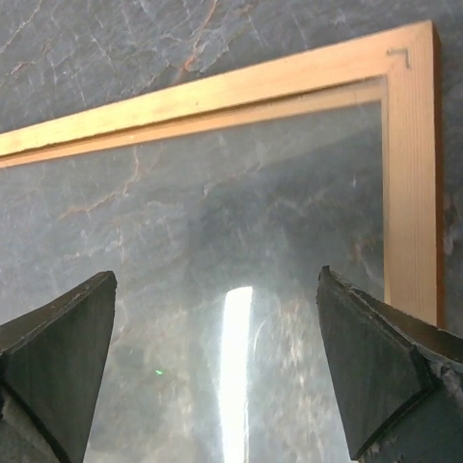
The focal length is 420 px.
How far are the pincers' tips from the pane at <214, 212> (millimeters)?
Roughly 65 mm
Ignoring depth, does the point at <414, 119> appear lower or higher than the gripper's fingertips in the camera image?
Higher
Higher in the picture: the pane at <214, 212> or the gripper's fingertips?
The pane at <214, 212>
